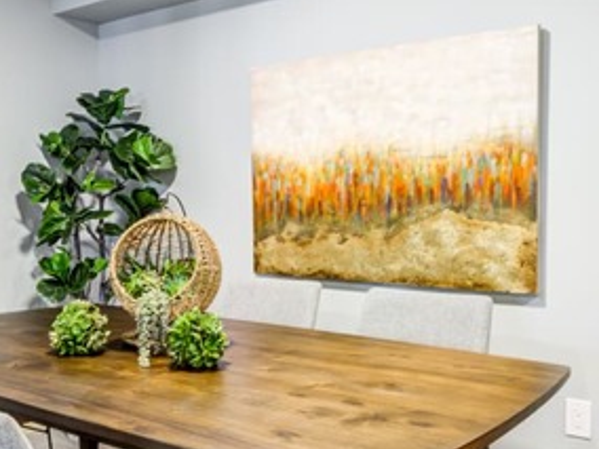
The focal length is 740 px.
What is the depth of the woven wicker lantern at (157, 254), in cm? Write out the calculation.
Edge pixels: (108, 263), (221, 263)
Real size ≈ 30.4 cm
Size in the image = 221 - 108 = 113 px
Distance = focal length · real size / size in the image = 740 · 30.4 / 113 = 199.1 cm
